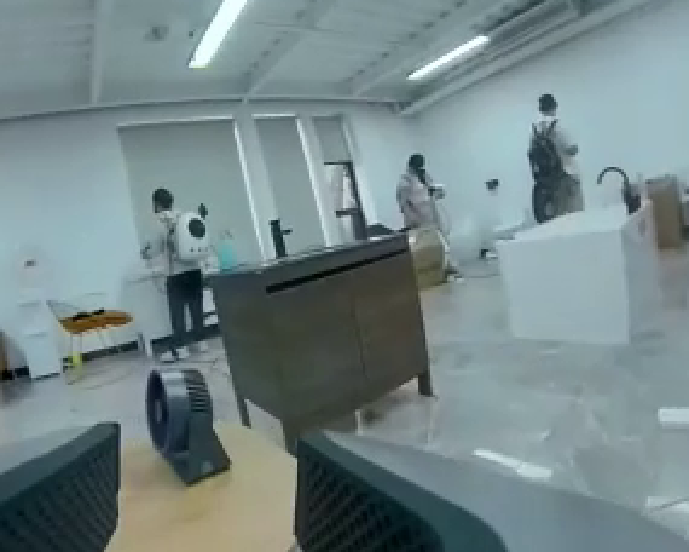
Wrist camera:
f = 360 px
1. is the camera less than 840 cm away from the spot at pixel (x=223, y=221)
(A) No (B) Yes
(B) Yes
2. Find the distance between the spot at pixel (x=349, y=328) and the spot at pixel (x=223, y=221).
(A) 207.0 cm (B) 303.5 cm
(B) 303.5 cm
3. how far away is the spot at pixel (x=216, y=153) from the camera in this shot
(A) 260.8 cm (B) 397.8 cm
(B) 397.8 cm
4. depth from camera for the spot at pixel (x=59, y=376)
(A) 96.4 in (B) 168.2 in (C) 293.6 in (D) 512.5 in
(A) 96.4 in
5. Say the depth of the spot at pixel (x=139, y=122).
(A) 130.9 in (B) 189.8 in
(A) 130.9 in
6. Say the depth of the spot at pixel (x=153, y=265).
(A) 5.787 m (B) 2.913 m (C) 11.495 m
(B) 2.913 m
